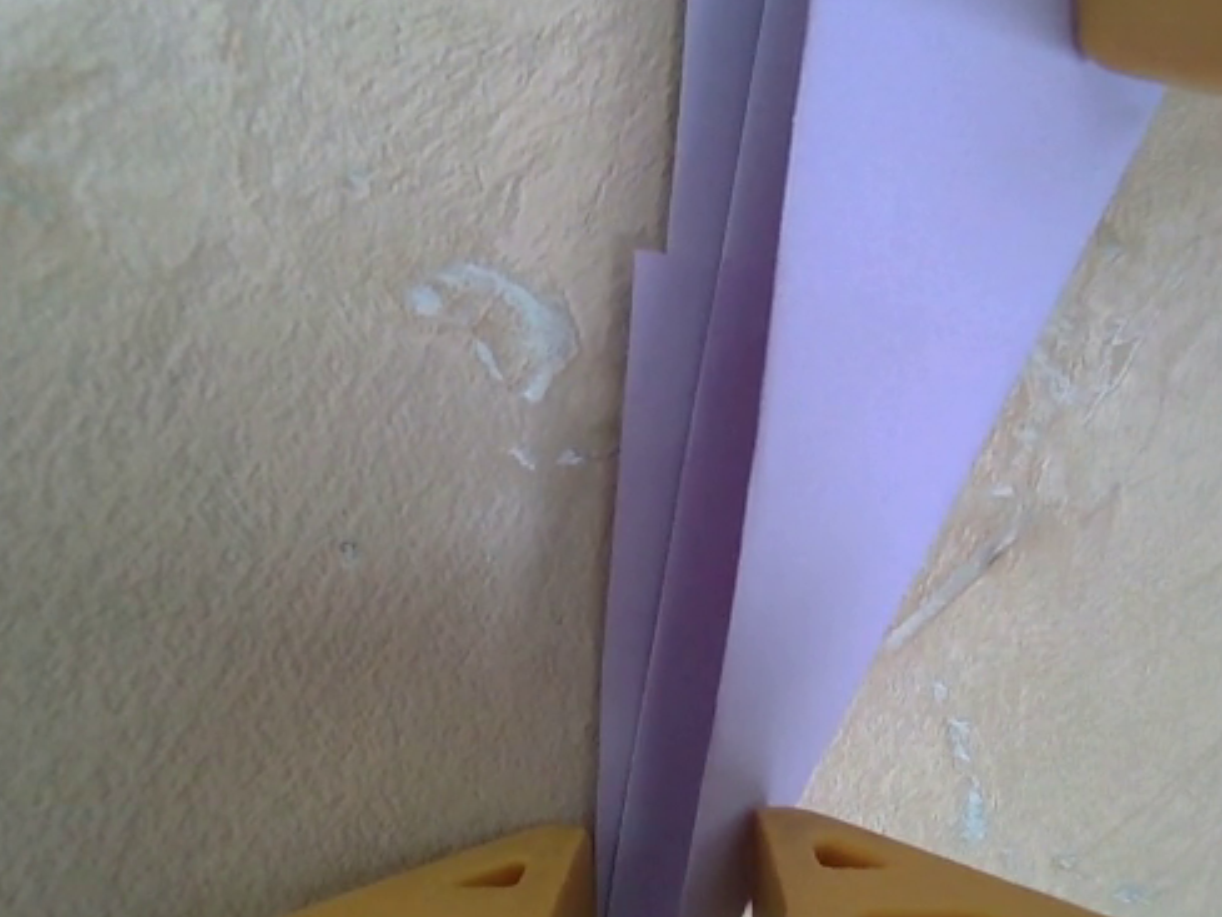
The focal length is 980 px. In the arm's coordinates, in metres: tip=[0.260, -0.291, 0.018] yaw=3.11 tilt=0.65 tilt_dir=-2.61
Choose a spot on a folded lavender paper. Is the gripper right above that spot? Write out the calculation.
Folded lavender paper: pixel (863, 403)
Going straight down, the gripper lands at: (660, 854)
Offset right in the picture ≈ 0.022 m
Offset up in the picture ≈ 0.044 m
Picture right, in the arm's axes = (cos(yaw), sin(yaw)) = (cos(3.11), sin(3.11)) = (-1.000, 0.032)
Picture up, in the arm's axes = (-sin(yaw), cos(yaw)) = (-0.032, -1.000)
Move = offset right * picture right + offset up * picture up = 0.022 * (-1.000, 0.032) + 0.044 * (-0.032, -1.000) = (-0.023, -0.043) m
Goal = tip + move = (0.260, -0.291) + (-0.023, -0.043) = (0.237, -0.334) m
Distance to move = sqrt((-0.023)^2 + (-0.043)^2) = 0.049 m
Lined up (within 0.02 m)? 0.049 >= 0.02, so no
